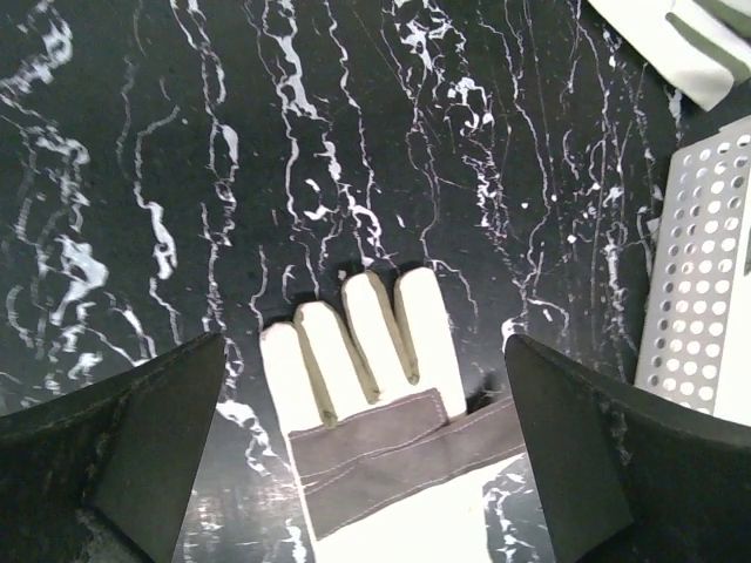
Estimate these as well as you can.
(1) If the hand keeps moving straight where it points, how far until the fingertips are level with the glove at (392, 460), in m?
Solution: 0.039
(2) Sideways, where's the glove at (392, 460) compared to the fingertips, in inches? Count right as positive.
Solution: 0.8
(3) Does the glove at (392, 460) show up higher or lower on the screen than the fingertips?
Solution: lower
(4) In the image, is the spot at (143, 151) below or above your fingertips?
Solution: above
